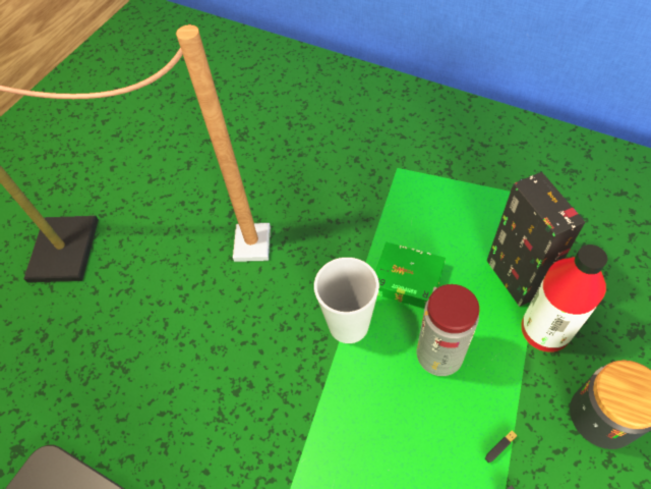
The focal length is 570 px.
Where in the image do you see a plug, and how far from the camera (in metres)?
[499,447], 0.675 metres

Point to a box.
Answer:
[408, 274]

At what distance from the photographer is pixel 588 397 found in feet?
2.095

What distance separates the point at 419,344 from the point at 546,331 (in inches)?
6.18

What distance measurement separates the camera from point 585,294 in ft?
2.058

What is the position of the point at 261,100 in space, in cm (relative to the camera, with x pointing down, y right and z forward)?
(-26.0, -11.5, 103.1)

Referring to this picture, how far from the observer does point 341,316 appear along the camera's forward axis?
0.674m

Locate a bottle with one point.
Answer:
(566, 300)

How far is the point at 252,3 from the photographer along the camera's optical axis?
3.863 ft

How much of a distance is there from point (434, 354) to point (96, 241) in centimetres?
54.4

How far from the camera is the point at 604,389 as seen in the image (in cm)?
61.9

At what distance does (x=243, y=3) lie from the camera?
3.904ft

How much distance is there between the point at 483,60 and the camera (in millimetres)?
1013

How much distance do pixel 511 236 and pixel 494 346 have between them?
14.8 cm

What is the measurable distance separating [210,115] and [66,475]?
1.519ft

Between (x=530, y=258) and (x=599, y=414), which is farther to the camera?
(x=530, y=258)

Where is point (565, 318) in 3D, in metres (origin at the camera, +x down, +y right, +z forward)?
(0.086, 0.279, 0.663)

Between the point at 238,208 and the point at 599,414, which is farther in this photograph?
the point at 238,208

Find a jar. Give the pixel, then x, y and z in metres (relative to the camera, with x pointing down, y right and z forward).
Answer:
[613,404], at (0.172, 0.309, 0.610)

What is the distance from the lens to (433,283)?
779 millimetres

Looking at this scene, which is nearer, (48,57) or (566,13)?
(566,13)
